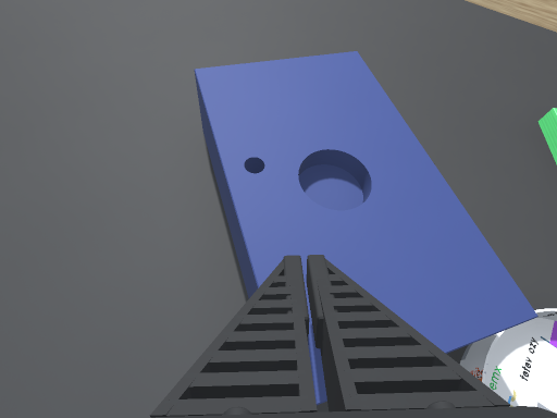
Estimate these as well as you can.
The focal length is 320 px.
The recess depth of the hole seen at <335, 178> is 13 mm.
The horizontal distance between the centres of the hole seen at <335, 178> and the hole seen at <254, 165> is 42 mm.
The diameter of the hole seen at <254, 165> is 11 mm.
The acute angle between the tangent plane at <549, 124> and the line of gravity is 0 deg.
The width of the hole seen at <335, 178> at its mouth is 39 mm.
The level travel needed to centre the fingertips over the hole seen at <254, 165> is 65 mm.
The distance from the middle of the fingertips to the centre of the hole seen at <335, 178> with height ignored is 61 mm.
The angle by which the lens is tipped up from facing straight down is 31 deg.
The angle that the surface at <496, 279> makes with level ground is 0 deg.
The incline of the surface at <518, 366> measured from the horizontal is 0 deg.
